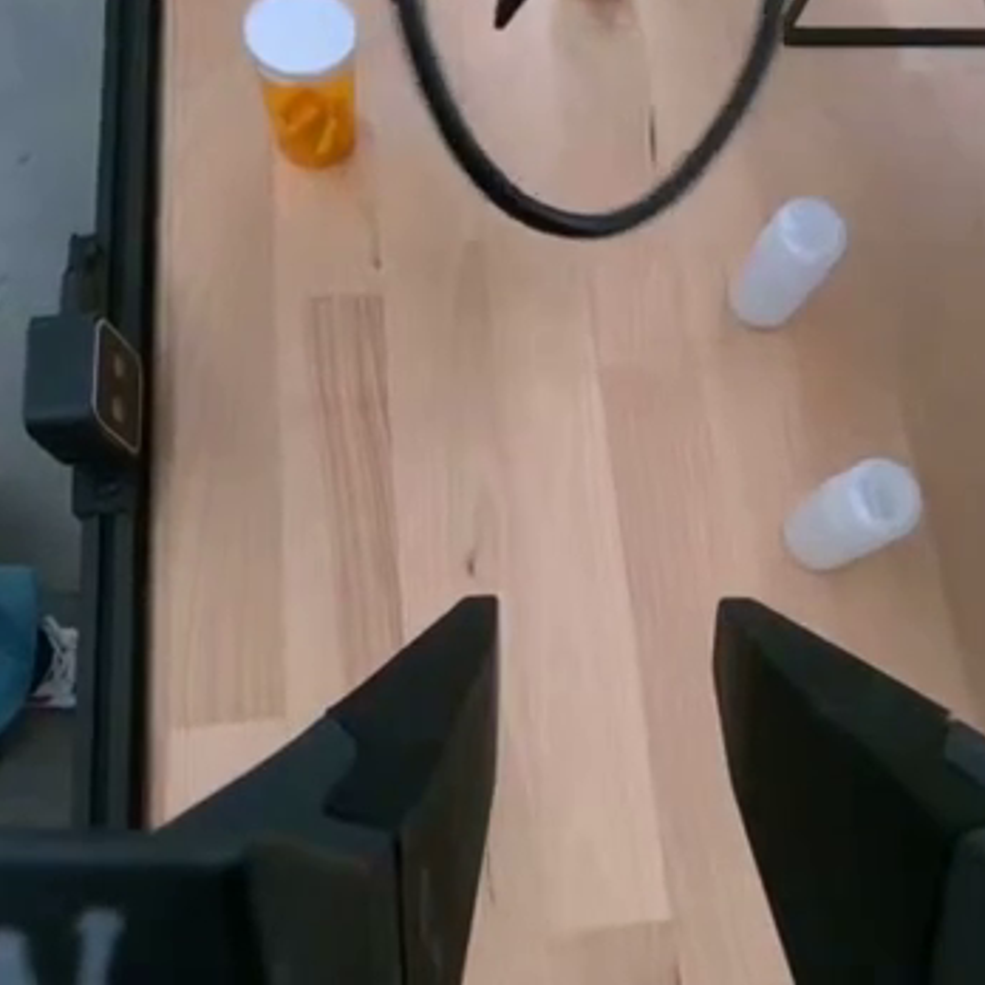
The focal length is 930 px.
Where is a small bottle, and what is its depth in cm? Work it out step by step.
Position in the image: (802, 242)
Opposite edges: (743, 322), (829, 206)
Apparent size = sqrt((829 - 743)**2 + (322 - 206)**2) = 144 px
Actual size ~ 6.4 cm
Depth = focal length * actual size / apparent size = 930 * 6.4 / 144 = 41.3 cm
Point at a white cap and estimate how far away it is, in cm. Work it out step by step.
Position in the image: (298, 21)
Opposite edges: (244, 33), (355, 33)
Apparent size = 355 - 244 = 111 px
Actual size ~ 4.4 cm
Depth = focal length * actual size / apparent size = 930 * 4.4 / 111 = 36.9 cm
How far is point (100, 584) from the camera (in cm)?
36.2
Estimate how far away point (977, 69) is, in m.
0.49
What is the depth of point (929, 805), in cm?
6.2
